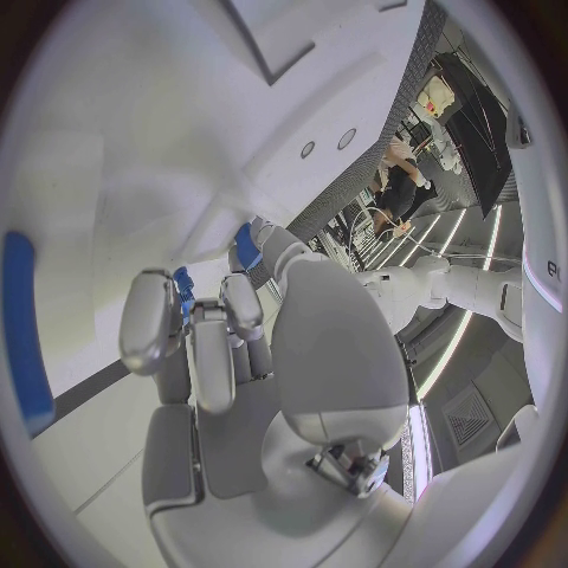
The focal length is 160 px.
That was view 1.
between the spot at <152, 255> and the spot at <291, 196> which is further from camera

The spot at <291, 196>

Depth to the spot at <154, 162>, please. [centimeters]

4.3 centimetres

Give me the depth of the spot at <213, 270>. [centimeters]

17.2 centimetres

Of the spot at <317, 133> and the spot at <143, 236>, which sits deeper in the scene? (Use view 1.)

The spot at <317, 133>

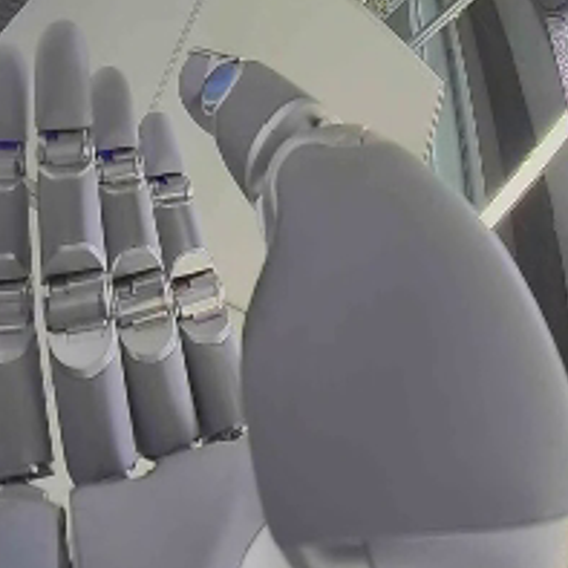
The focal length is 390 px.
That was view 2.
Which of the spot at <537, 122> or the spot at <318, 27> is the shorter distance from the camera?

The spot at <318, 27>

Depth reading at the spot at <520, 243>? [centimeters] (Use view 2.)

217.7 centimetres

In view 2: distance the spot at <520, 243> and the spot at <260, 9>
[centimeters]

190.7 centimetres

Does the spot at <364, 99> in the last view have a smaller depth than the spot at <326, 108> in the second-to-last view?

No

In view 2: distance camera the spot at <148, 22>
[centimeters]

118.0 centimetres

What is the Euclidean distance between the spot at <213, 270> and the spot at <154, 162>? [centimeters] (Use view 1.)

13.5 centimetres

